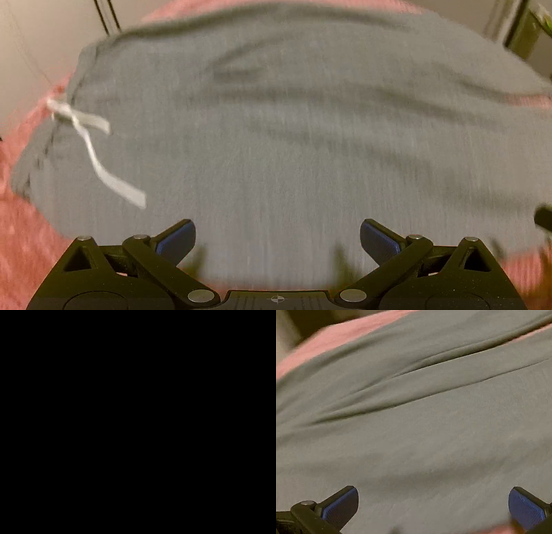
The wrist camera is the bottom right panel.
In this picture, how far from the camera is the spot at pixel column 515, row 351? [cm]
30.2 cm

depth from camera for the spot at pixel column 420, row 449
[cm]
24.7 cm

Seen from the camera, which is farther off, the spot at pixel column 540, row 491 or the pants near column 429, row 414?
the pants near column 429, row 414

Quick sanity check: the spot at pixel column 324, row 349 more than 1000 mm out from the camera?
no

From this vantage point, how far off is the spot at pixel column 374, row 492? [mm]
235 mm

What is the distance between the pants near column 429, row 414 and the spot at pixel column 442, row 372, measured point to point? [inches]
2.9 in

